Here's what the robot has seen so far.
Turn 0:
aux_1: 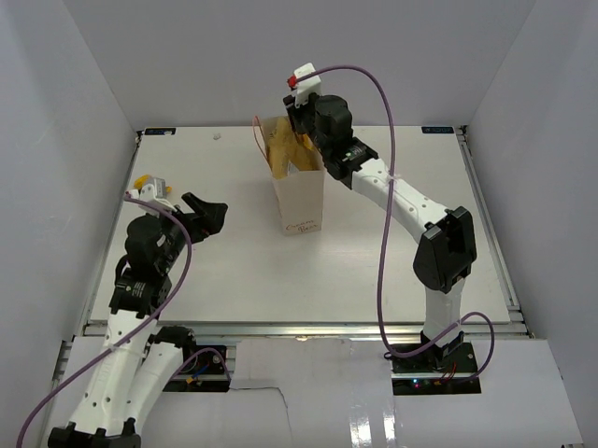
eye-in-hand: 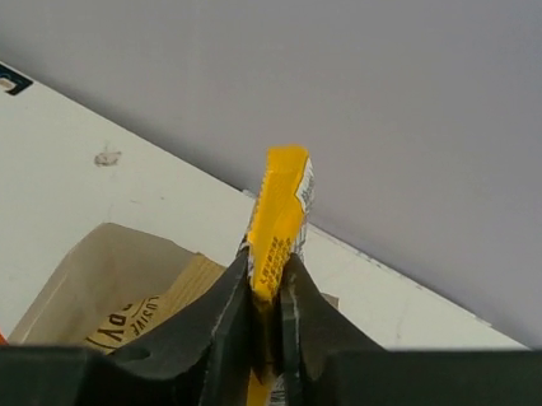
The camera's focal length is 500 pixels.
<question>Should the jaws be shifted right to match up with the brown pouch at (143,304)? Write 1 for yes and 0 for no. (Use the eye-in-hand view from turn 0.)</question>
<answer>0</answer>
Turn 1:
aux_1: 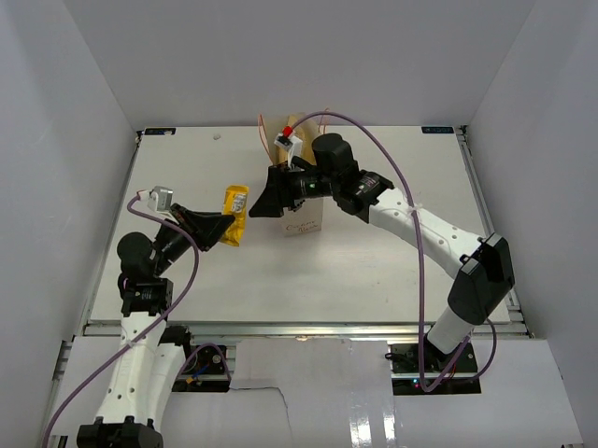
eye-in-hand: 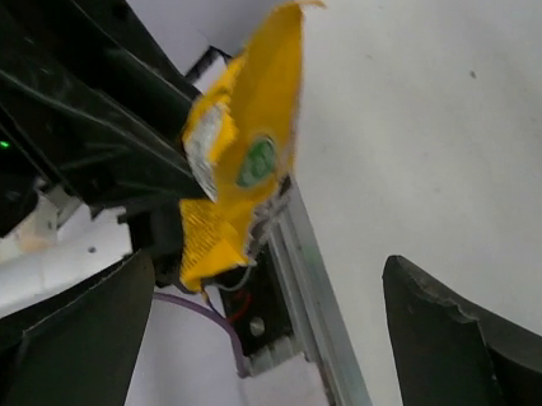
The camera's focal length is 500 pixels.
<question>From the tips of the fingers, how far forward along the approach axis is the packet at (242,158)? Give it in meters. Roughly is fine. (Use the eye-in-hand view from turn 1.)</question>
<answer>0.03m.</answer>
